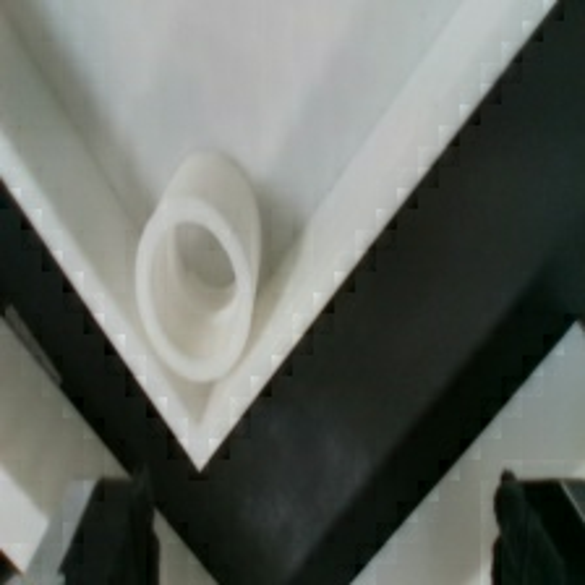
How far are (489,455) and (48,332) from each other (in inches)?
6.49

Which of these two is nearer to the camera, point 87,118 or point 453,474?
point 87,118

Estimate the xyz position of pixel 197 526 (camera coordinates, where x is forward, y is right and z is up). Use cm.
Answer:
(17.5, -4.2, -5.7)

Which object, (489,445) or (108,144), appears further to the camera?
(489,445)

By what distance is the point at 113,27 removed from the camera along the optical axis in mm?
121

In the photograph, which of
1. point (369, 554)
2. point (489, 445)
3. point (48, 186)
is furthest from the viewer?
point (369, 554)

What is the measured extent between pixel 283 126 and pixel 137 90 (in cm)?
4.5

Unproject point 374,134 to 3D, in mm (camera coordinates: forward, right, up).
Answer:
(127, 24, 27)

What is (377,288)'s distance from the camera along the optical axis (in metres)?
0.144

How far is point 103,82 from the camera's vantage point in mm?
125

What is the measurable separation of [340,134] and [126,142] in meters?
0.067

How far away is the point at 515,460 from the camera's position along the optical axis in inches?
6.02

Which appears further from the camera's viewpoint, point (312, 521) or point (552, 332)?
point (312, 521)

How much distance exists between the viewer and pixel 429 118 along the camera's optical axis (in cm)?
10.0

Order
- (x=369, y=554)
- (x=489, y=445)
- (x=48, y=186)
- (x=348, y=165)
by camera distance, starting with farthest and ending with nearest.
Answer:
(x=369, y=554)
(x=489, y=445)
(x=348, y=165)
(x=48, y=186)

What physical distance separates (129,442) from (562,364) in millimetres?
164

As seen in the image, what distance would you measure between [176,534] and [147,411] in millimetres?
33

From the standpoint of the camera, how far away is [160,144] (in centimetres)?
13.0

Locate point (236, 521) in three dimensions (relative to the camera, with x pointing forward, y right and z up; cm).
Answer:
(17.4, -2.5, -5.5)

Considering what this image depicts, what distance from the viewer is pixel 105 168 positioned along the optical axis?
0.131m

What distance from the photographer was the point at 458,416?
157mm

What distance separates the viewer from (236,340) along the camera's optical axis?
0.116 meters

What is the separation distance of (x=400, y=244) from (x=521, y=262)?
1.60 inches
